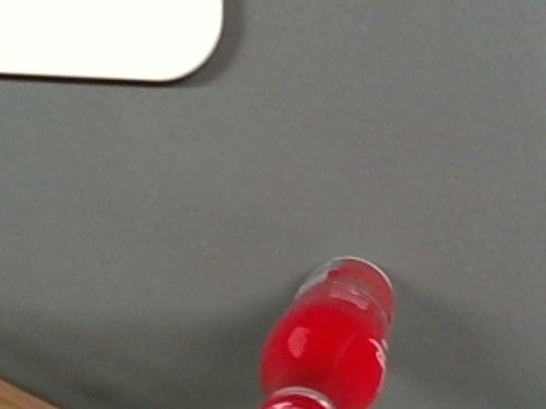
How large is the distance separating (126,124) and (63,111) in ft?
0.115

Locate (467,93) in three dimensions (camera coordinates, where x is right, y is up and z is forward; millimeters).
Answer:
(103, 59, 373)

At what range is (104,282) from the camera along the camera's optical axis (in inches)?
16.55

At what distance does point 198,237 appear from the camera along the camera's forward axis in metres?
0.408

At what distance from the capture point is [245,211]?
402mm

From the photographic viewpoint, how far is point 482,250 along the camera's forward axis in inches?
15.02

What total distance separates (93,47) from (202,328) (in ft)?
0.538

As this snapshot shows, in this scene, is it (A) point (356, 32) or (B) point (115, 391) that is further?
(B) point (115, 391)

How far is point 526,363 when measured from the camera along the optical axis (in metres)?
0.385

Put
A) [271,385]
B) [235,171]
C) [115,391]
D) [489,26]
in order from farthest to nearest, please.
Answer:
[115,391]
[235,171]
[489,26]
[271,385]

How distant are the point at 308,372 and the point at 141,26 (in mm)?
218

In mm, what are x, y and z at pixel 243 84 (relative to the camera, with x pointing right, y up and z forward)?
(-15, 64, 393)

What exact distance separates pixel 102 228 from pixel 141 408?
10.8 centimetres

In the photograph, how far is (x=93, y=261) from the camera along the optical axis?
1.378ft

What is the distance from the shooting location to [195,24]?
1.280ft

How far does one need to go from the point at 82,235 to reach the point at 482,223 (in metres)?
0.224

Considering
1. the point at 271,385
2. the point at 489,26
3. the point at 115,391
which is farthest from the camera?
the point at 115,391

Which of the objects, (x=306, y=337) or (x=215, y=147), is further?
(x=215, y=147)

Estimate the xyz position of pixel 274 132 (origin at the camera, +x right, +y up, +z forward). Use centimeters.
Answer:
(0.2, 3.9, 39.3)

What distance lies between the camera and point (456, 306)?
388 millimetres

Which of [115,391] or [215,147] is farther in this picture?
[115,391]

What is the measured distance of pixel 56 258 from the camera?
0.423 metres

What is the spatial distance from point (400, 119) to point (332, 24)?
0.199 ft
